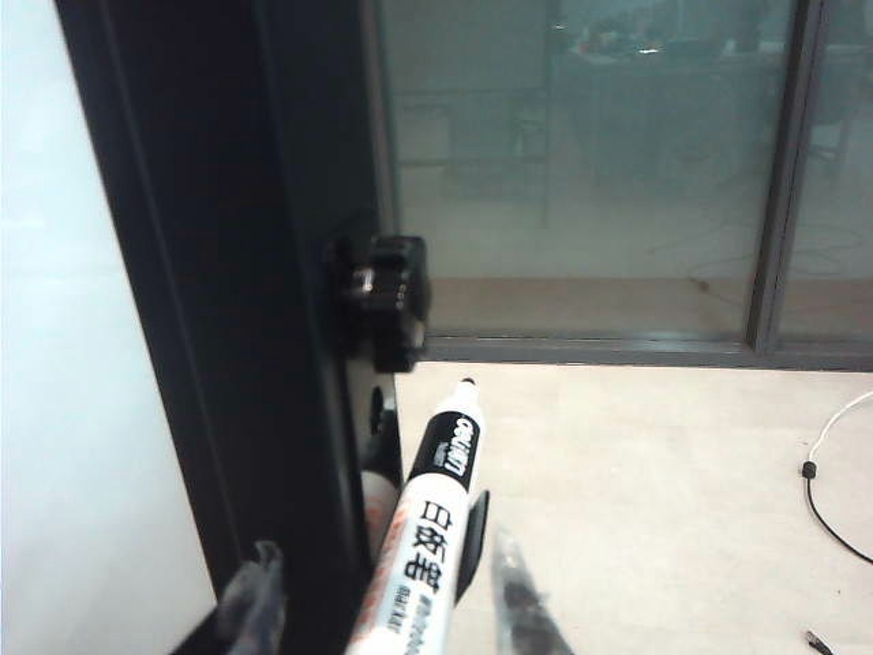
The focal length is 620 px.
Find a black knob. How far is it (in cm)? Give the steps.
Location: (389, 289)
Opposite edges: (389, 236), (389, 371)
Span in pixels = 371 − 236 = 135 px
Real span ≈ 2.2 cm
Distance = focal length × real span ÷ span in pixels = 620 × 2.2 ÷ 135 = 10.1 cm
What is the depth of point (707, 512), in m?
1.287
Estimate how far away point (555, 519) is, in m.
1.282
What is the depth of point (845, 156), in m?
1.570
